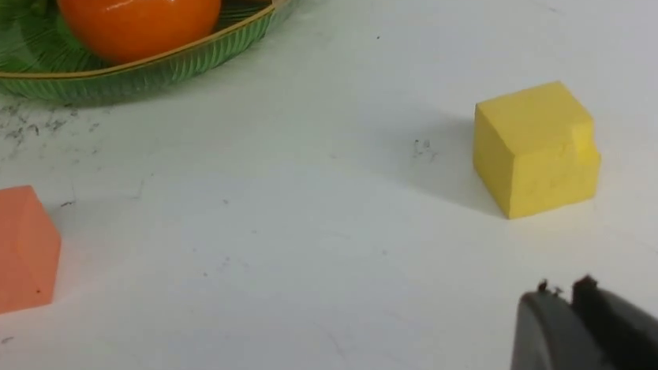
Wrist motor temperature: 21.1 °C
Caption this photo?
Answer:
A yellow block and an orange-red block sit on a marked white surface near a green dish holding a round orange object.
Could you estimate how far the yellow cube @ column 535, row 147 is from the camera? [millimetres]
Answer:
about 261 mm
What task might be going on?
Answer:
The robot seems to be moving objects around on a tabletop, perhaps picking up blocks, though nothing is clearly being held.
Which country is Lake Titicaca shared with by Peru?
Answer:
Bolivia
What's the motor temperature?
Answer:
The wrist motor temperature is 21.1 °C.
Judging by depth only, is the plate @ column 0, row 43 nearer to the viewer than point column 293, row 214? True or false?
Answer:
false
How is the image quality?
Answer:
The scene is evenly lit with soft shadows, and it looks slightly soft, with the dark shape at the bottom right blurred.
